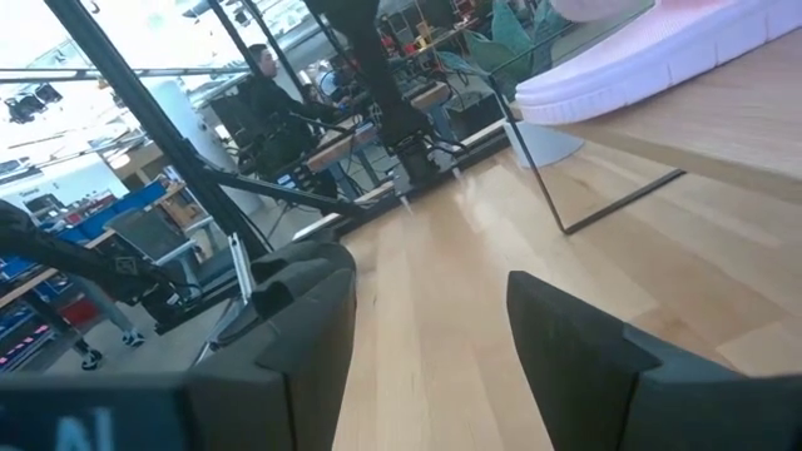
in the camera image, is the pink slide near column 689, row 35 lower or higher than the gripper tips higher
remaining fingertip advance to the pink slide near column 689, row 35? 12.6 cm
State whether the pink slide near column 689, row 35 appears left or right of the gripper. right
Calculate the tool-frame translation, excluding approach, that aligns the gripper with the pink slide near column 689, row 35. right: 13.6 cm, then up: 7.3 cm
